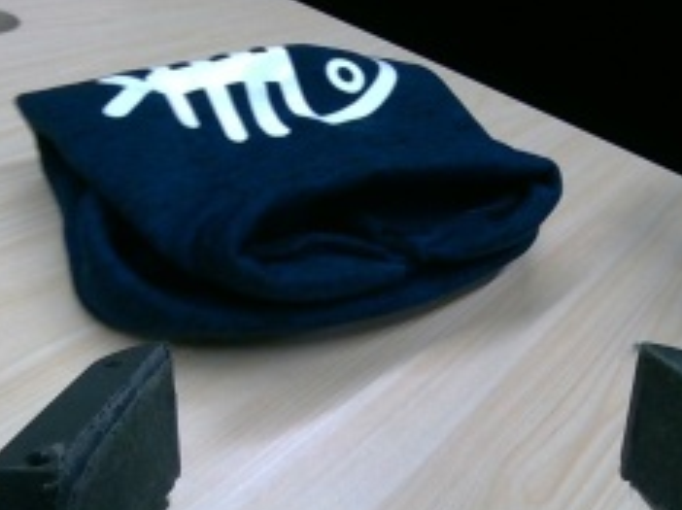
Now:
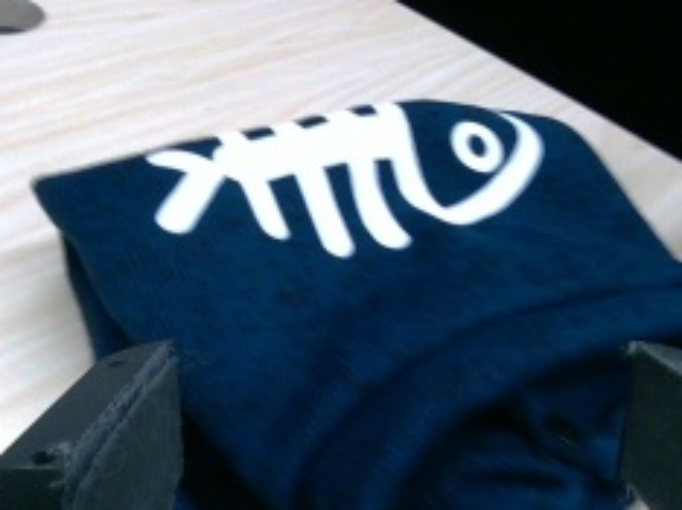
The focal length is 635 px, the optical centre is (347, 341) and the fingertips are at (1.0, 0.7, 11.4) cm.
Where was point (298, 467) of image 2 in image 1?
[194, 233]
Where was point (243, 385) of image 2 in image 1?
[162, 194]
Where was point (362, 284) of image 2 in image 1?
[253, 155]
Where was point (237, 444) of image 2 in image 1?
[155, 228]
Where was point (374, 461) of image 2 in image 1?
[240, 216]
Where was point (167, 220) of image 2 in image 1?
[110, 111]
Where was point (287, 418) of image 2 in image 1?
[190, 212]
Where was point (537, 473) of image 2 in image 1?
[366, 249]
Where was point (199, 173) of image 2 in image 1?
[135, 87]
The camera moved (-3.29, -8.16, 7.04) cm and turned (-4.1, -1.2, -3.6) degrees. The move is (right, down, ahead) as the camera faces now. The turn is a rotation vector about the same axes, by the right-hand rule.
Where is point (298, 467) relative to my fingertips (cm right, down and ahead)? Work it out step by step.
Match in image 1: (194, 233)
Lens distortion: small
With the camera's turn undone = (194, 233) rotated by (4.1, 1.2, 3.6) degrees = (214, 177)
Shift in y = 177 - 467 = -290 px
Pixels from centre = 177 - 341 = -164 px
Depth = (focal length × move down - pixels from centre × move ahead) / shift = (635 × (-8.16) - (-164) × 7.04) / (-290) = (-5181.6 - (-1154.56)) / (-290) = -4027.04 / (-290) = 13.9 cm
Right of the camera = (x - centre x) × depth / focal length = (298 - 347) × 13.9 / 635 = -1.1 cm
Down from the camera = (y - centre y) × depth / focal length = (467 - 341) × 13.9 / 635 = 2.8 cm
From the fingertips = (right, down, depth) - fingertips = (-1.1, 2.8, 13.9) - (1.0, 0.7, 11.4) = (-2.1, 2.1, 2.5) cm
Between the fingers? no
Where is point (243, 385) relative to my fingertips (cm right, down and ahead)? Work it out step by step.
Match in image 1: (162, 194)
Lens distortion: small
With the camera's turn undone = (162, 194) rotated by (4.1, 1.2, 3.6) degrees = (184, 135)
Shift in y = 135 - 385 = -250 px
Pixels from centre = 135 - 341 = -206 px
Depth = (focal length × move down - pixels from centre × move ahead) / shift = (635 × (-8.16) - (-206) × 7.04) / (-250) = (-5181.6 - (-1450.24)) / (-250) = -3731.36 / (-250) = 14.9 cm
Right of the camera = (x - centre x) × depth / focal length = (243 - 347) × 14.9 / 635 = -2.4 cm
Down from the camera = (y - centre y) × depth / focal length = (385 - 341) × 14.9 / 635 = 1.0 cm
From the fingertips = (right, down, depth) - fingertips = (-2.4, 1.0, 14.9) - (1.0, 0.7, 11.4) = (-3.4, 0.3, 3.5) cm
Between the fingers? no
